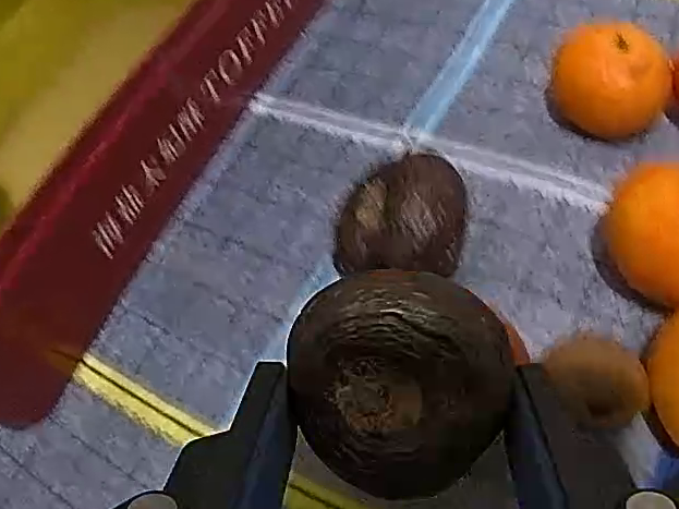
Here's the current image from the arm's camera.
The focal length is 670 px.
Please check if the dark brown fruit at x=399, y=362's width goes beyond 2 cm.
Answer: Yes.
